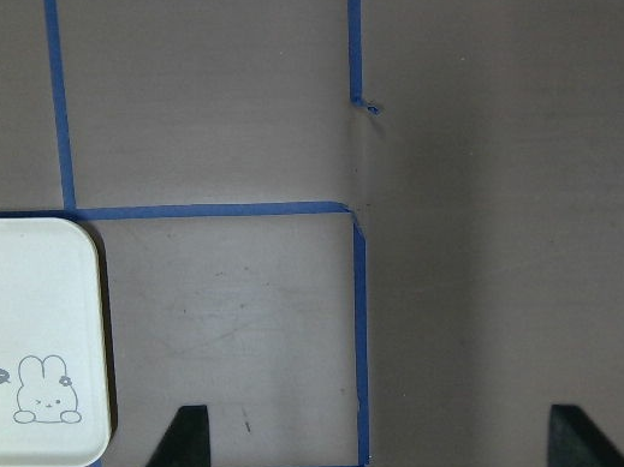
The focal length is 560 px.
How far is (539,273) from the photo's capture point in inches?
18.30

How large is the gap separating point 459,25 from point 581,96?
11.5 cm

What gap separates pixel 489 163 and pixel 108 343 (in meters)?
0.359

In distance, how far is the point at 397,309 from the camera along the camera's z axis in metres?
0.476

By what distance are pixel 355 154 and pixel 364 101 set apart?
4.3 cm

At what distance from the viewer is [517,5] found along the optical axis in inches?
16.75

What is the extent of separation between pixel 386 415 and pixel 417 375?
0.047m

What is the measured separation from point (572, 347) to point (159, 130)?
39.7 centimetres

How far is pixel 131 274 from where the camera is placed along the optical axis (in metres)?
0.482

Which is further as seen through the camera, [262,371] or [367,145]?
[262,371]

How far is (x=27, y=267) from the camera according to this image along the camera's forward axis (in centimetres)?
48.3

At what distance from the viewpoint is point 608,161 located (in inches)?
17.52

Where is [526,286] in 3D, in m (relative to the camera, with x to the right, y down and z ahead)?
(0.183, 0.045, 0.467)

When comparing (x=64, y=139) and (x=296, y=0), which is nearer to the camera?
(x=296, y=0)

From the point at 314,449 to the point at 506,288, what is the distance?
22.2 cm

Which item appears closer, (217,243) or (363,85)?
(363,85)

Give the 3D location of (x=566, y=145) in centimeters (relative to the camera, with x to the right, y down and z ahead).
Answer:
(20.9, -7.2, 44.4)

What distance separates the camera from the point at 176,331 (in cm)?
48.9

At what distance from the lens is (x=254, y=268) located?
476 millimetres

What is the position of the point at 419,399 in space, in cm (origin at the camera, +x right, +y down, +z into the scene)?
(9.4, 14.6, 49.1)

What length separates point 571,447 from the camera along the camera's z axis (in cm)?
13.0
